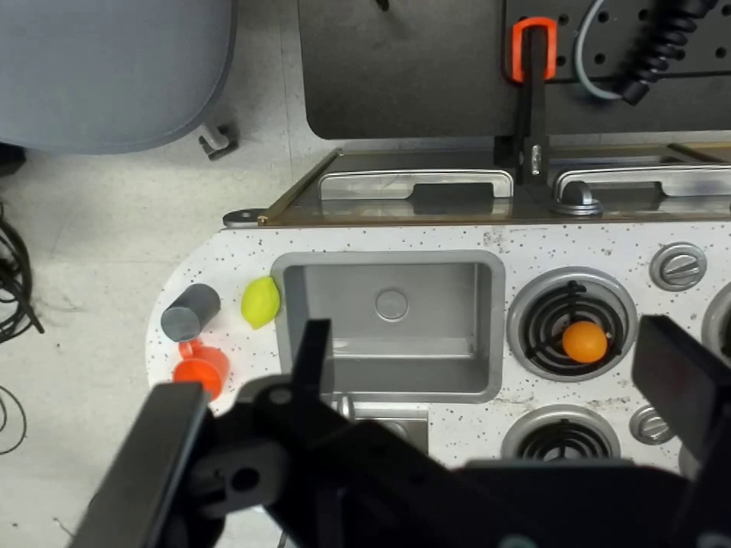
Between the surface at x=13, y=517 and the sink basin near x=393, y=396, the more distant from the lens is the surface at x=13, y=517.
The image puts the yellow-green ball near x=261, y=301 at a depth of 0.586 m.
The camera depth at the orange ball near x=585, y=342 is 0.574 m.
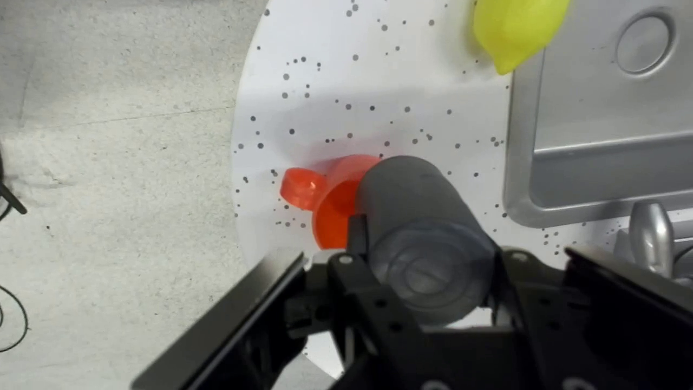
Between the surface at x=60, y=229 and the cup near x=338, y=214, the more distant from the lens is the surface at x=60, y=229.
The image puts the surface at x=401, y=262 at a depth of 0.136 m.
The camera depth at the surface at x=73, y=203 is 0.834 m.
